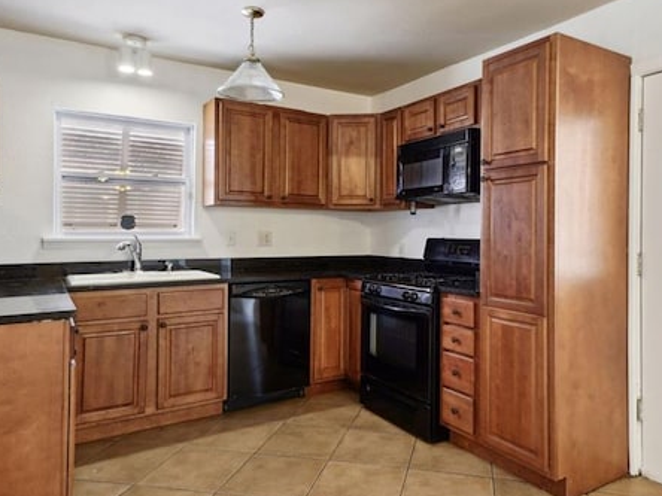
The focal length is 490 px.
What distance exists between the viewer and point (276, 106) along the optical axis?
3939mm

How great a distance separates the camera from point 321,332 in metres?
3.78

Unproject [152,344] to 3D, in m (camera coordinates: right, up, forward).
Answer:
(-1.10, -0.60, 3.21)

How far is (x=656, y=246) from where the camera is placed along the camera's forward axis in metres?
2.38

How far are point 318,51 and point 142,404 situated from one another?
8.52 ft

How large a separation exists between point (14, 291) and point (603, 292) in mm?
3002

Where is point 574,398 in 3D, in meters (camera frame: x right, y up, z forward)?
(1.17, -0.72, 2.30)

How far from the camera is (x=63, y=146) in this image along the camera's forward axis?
3493 millimetres

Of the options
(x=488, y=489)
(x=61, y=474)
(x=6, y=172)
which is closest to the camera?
(x=61, y=474)

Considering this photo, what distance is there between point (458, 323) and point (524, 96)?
1294 millimetres

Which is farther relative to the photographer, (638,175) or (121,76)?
(121,76)

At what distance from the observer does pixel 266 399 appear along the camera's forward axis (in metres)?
3.60

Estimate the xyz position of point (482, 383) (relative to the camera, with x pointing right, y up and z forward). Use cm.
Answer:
(83, -74, 265)

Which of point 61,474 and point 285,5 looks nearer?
point 61,474

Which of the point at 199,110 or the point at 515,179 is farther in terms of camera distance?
the point at 199,110

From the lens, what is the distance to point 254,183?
380cm

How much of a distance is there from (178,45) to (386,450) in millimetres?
2962

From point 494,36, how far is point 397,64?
82cm

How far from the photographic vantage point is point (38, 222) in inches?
134

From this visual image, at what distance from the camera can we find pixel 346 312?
12.7 ft

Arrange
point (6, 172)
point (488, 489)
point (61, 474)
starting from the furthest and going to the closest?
point (6, 172), point (488, 489), point (61, 474)

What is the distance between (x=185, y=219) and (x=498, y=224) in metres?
2.41

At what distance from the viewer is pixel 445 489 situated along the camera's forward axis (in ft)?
7.95
